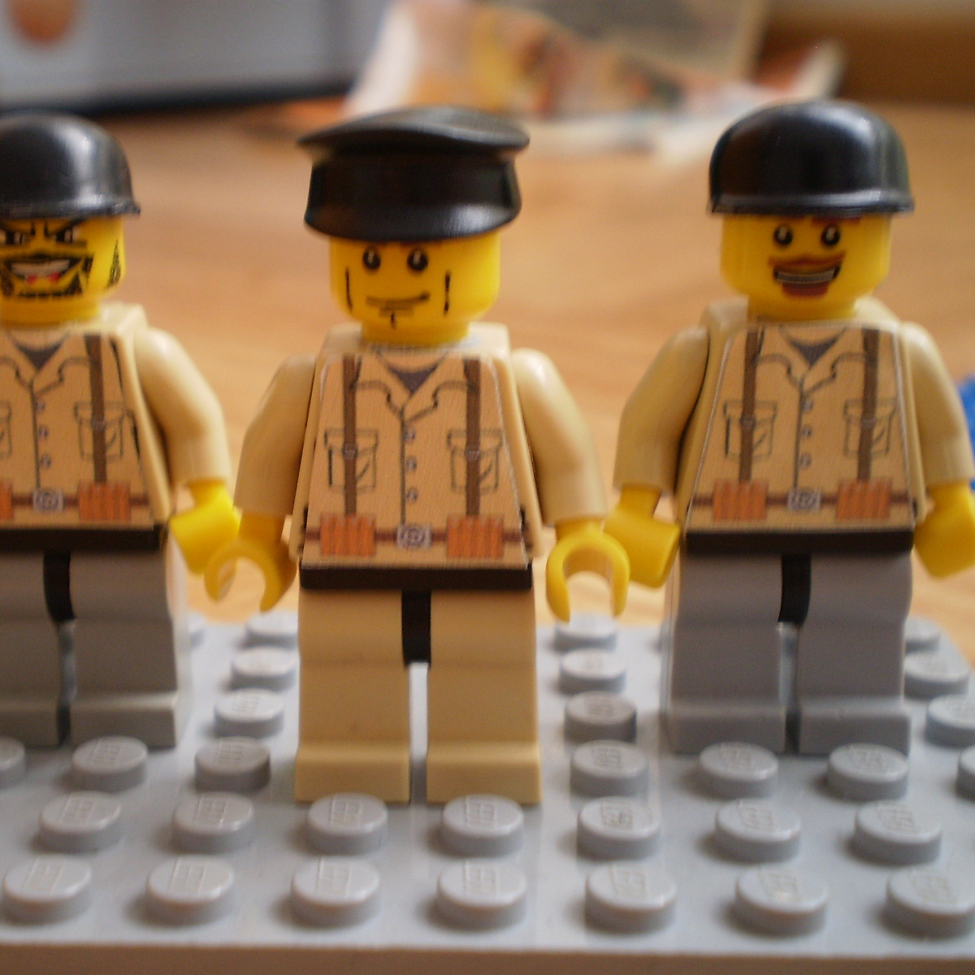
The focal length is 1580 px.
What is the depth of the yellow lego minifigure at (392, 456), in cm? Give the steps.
Edge pixels: (421, 109), (408, 800)
Real size ≈ 4.2 cm
Apparent size = √((421 - 408)² + (800 - 109)²) = 691 px
Depth = focal length · real size / apparent size = 1580 · 4.2 / 691 = 9.6 cm
